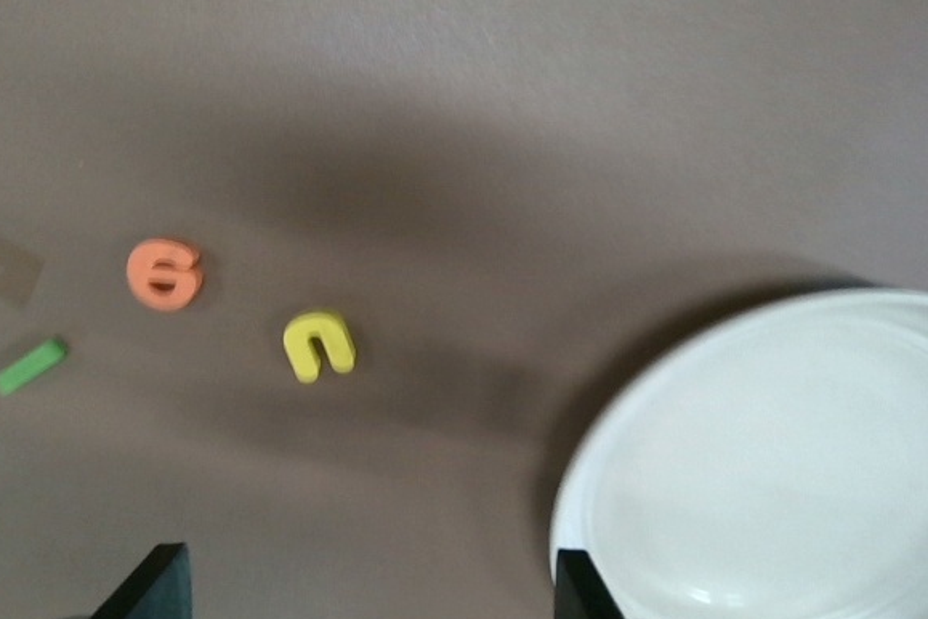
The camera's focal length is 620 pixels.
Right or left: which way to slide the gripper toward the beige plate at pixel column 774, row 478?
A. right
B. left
A. right

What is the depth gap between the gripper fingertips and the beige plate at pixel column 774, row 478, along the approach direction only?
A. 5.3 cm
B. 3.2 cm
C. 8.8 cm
C. 8.8 cm

